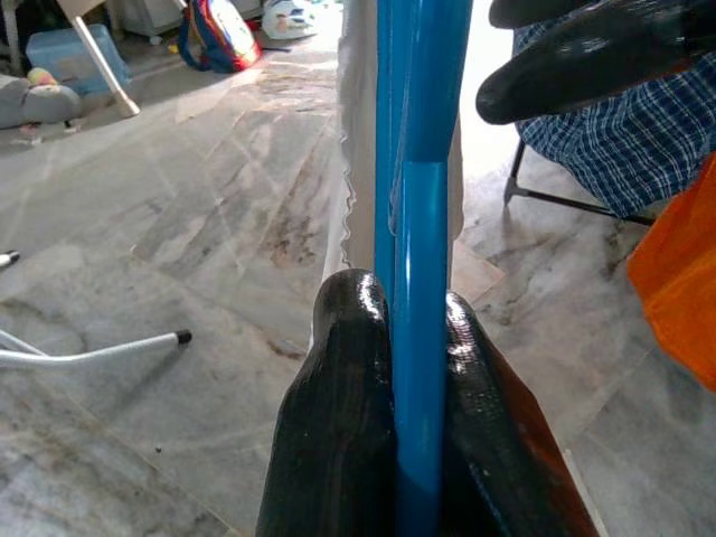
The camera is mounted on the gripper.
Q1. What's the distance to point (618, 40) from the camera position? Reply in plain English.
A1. The image puts point (618, 40) at a depth of 125mm.

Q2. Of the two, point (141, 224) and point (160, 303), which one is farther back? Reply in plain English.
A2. Between point (160, 303) and point (141, 224), the one that lies farther from the camera is point (141, 224).

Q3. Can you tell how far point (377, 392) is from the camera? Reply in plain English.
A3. The camera sees point (377, 392) at a depth of 60mm.

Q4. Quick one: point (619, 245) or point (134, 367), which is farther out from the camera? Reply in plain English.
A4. Seen from the camera, of point (134, 367) and point (619, 245) the further one is point (619, 245).

